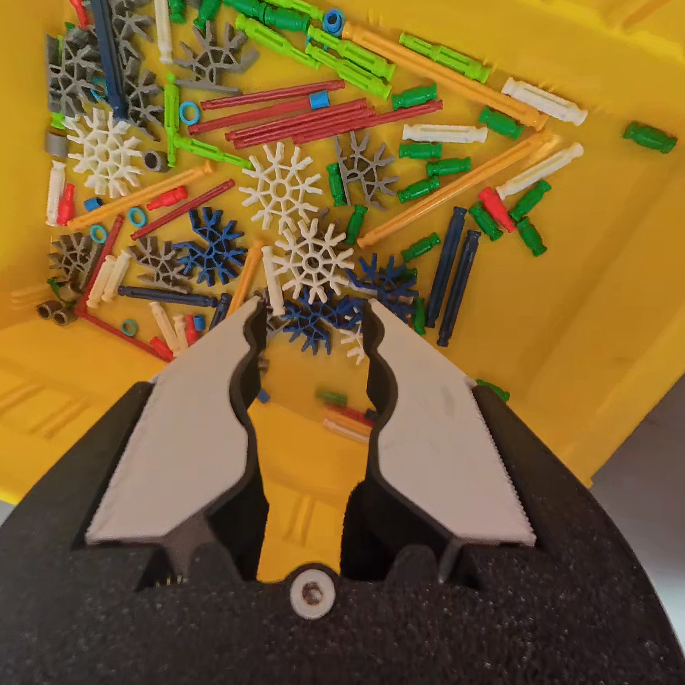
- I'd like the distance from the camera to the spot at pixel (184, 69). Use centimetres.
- approx. 16.6 centimetres
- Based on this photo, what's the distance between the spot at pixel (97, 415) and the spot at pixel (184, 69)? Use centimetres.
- approx. 15.8 centimetres
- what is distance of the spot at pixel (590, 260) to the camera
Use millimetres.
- approx. 179 millimetres
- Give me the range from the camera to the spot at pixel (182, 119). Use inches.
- approx. 6.7 inches
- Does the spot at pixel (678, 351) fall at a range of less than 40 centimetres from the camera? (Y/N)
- Y
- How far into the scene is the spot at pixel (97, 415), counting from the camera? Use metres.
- approx. 0.175 metres
